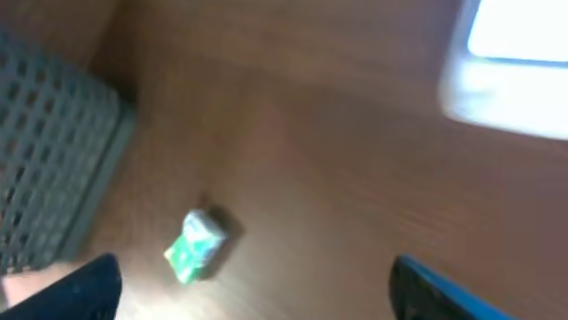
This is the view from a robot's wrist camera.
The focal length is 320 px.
what sideways move puts the gripper in line with the white plastic barcode scanner located at (504, 82)? Use mm. A rough figure will do. Digits only. Use signs: + is right.
198
Tell me the distance from the camera to the white plastic barcode scanner located at (504, 82). Use mm. A rough figure will do. Digits only.
248
